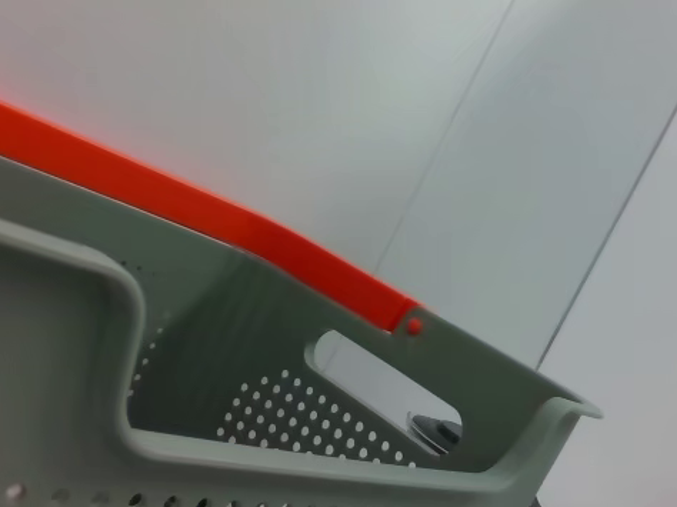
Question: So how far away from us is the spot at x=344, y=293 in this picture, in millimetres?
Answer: 492mm

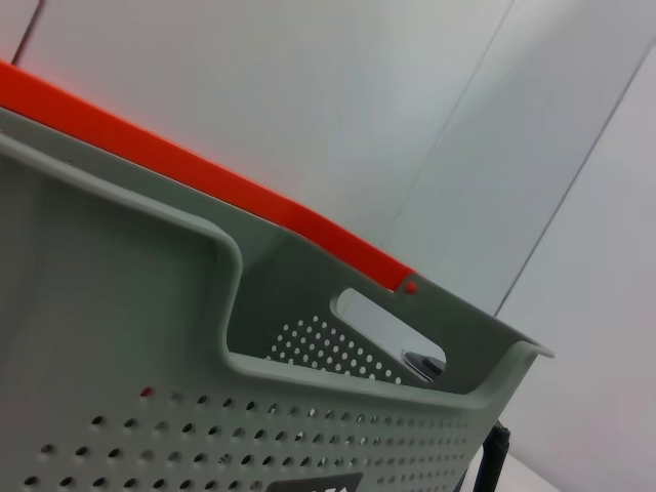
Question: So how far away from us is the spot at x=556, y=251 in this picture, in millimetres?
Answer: 913mm

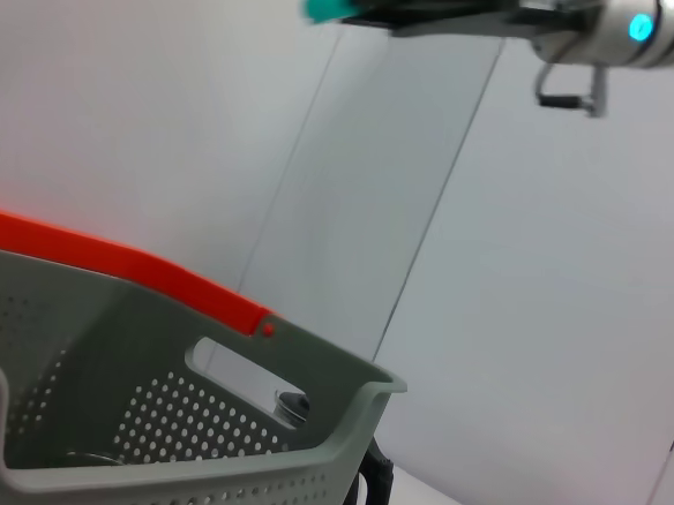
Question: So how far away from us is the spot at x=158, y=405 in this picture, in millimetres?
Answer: 503mm

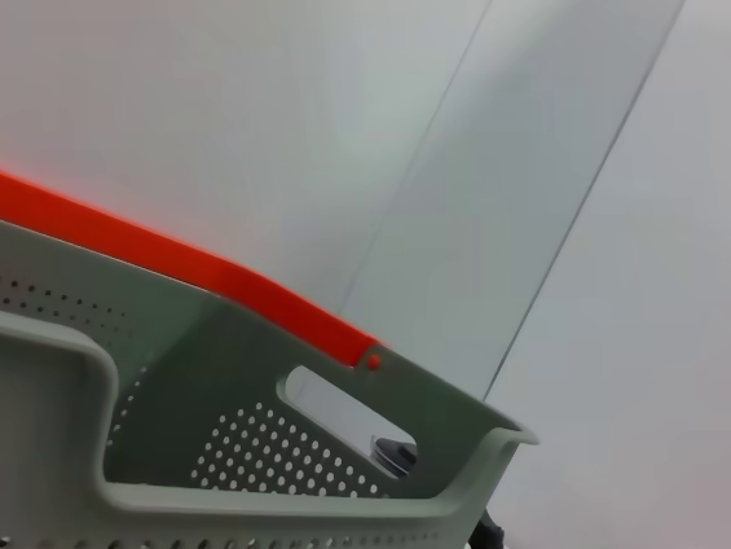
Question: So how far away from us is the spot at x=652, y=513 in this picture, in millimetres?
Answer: 865mm

